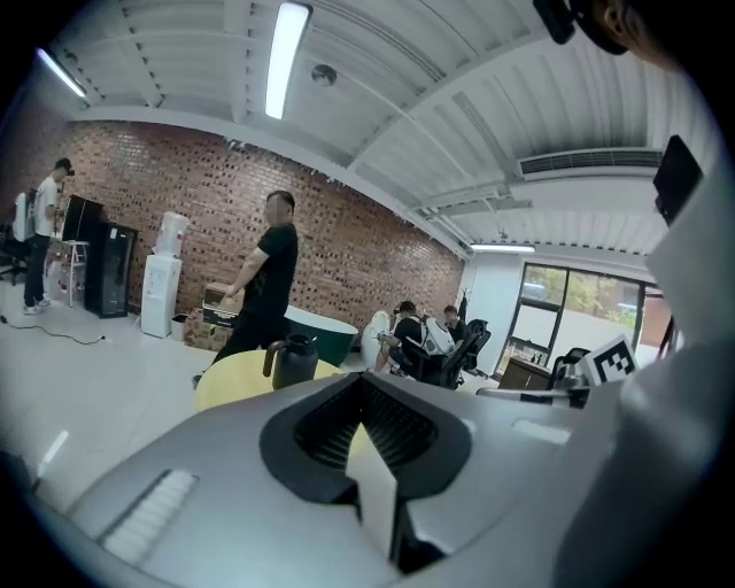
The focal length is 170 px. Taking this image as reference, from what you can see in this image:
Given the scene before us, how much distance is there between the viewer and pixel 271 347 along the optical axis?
0.443 m

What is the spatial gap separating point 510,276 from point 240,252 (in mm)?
4740

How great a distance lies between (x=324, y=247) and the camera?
226.0cm

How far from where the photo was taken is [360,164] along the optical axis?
2082 mm

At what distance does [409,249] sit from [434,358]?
6.506 ft

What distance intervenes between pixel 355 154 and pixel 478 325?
2.633 meters

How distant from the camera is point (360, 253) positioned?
2.525 m

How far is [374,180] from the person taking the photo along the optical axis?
2.437 metres

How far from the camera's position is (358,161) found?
201.3cm

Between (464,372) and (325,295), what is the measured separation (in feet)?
10.091

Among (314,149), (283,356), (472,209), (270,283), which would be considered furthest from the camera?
(472,209)

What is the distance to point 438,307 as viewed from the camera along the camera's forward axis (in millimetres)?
3627

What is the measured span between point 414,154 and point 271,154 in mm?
1799

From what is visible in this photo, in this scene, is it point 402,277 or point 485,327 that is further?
point 402,277

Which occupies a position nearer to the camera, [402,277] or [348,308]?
[348,308]

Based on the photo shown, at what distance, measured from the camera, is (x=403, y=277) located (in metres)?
3.007

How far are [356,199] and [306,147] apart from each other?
39.90 inches

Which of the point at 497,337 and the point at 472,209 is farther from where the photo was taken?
the point at 497,337

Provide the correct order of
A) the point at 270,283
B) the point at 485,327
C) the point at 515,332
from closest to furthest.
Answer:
the point at 270,283
the point at 485,327
the point at 515,332

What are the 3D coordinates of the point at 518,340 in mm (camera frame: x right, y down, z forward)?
(3207, 992, 2871)

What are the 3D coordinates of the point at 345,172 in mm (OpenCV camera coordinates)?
(-285, -1718, 2174)

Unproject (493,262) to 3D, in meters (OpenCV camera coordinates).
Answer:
(2.876, -0.694, 3.355)

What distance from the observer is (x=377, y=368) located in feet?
6.679
